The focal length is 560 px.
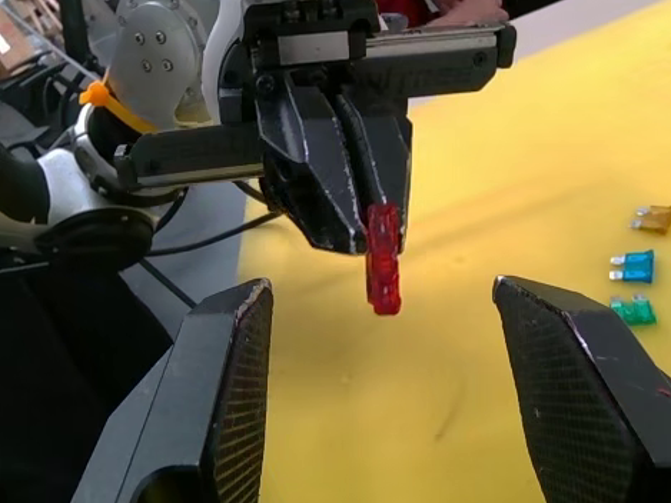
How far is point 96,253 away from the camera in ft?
1.036

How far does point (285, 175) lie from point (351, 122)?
1.9 cm

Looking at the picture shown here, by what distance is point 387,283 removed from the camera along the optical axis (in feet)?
0.310

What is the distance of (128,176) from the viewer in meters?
0.161

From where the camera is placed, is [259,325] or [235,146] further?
[235,146]

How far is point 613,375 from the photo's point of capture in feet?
0.218

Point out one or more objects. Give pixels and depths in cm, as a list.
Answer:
- red fuse (381,276): 9.5 cm

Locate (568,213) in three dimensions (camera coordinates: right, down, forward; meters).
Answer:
(0.127, -0.020, 0.309)

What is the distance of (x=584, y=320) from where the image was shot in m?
0.075

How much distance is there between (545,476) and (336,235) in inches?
2.11

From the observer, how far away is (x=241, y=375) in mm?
71

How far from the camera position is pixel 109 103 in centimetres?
27.6

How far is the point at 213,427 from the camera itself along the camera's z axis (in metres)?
0.062

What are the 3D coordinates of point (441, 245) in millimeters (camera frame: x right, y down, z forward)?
(61, -3, 328)

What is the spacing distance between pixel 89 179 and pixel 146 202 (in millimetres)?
32

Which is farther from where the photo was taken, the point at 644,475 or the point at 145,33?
the point at 145,33
